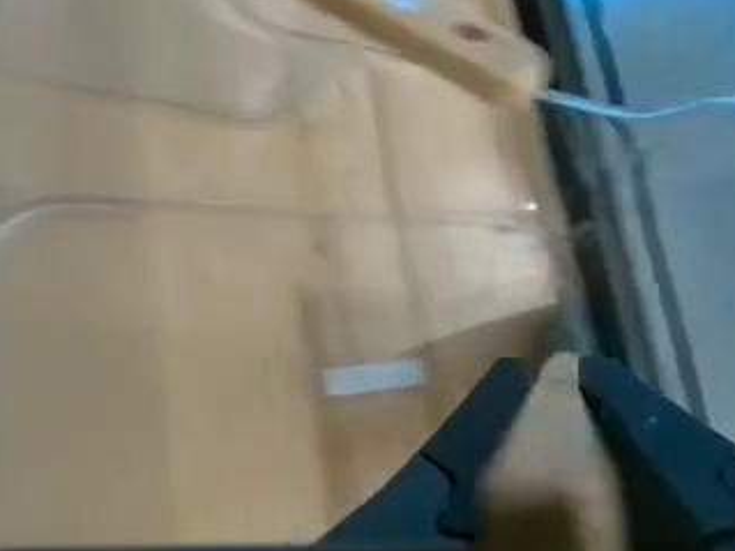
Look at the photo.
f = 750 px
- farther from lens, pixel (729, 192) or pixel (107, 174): Pixel (729, 192).
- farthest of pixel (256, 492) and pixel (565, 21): Pixel (565, 21).
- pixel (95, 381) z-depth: 20.9 centimetres.
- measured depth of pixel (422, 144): 29.2 centimetres.
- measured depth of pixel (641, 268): 31.1 centimetres.
